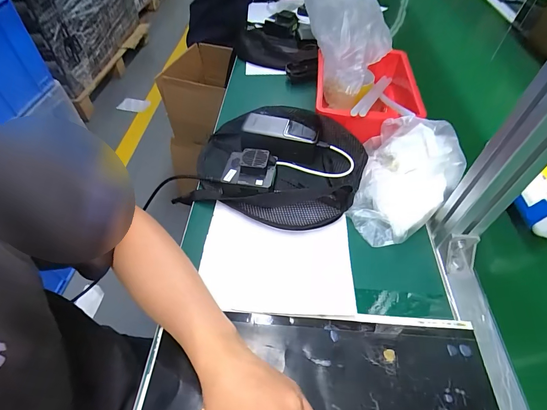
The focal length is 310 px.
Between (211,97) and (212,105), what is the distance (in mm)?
24

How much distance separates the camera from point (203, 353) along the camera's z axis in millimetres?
286

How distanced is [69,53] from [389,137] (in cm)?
199.6

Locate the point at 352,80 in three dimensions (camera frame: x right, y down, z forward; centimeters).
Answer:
(14.3, -22.7, 57.7)

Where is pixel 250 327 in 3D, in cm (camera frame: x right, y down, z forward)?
(-2.7, 14.3, 36.2)

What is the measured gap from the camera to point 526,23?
0.881 m

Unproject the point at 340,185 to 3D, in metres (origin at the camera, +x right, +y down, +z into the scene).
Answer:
(0.098, -0.030, 0.467)

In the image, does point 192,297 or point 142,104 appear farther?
point 142,104

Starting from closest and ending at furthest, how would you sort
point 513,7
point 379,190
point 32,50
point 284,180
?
1. point 379,190
2. point 284,180
3. point 32,50
4. point 513,7

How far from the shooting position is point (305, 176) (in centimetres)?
48.1

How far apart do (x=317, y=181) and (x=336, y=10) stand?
362mm

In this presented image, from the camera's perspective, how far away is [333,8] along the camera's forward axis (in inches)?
23.20

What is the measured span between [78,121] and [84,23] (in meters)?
1.139

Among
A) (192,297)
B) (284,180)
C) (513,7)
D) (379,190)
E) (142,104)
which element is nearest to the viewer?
(192,297)

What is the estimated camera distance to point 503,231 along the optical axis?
1.492ft

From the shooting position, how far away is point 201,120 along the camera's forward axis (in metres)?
1.041

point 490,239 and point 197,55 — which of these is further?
point 197,55

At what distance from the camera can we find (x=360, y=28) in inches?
24.87

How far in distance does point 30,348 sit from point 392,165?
0.482 metres

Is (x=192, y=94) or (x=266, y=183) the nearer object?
(x=266, y=183)

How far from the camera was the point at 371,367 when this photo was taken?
33.7 centimetres

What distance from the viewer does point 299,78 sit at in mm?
721

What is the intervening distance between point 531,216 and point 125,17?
284.4 cm
